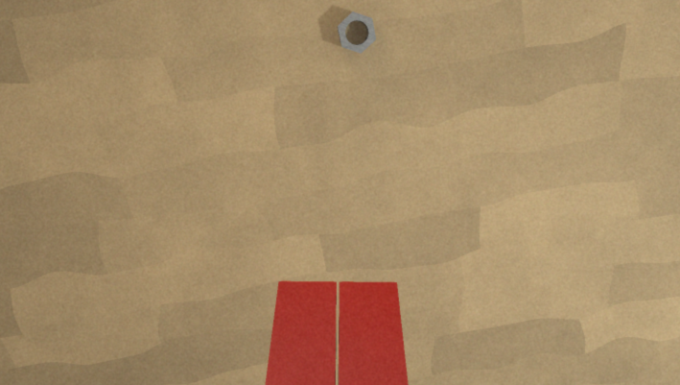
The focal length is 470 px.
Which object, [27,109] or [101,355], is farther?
[101,355]

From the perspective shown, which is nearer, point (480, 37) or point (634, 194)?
point (480, 37)

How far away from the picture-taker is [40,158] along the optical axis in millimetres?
279

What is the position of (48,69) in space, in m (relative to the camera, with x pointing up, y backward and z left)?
(0.069, -0.264, 0.163)

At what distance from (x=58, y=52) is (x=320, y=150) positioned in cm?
15.6

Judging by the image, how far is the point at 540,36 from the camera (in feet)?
0.881

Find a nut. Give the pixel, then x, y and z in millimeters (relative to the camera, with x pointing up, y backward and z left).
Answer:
(369, 32), at (87, -254, -16)

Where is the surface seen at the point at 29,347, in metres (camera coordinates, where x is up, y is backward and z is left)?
(-0.104, -0.318, 0.209)

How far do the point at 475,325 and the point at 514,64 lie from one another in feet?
0.582

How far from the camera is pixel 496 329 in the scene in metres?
0.330

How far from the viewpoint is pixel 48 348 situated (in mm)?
319

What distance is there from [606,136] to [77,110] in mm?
318

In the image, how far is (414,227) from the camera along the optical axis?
303mm

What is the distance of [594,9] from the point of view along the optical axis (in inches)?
10.44

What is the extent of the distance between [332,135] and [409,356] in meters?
0.169

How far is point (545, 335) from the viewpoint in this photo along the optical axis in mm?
333

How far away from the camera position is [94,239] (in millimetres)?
296
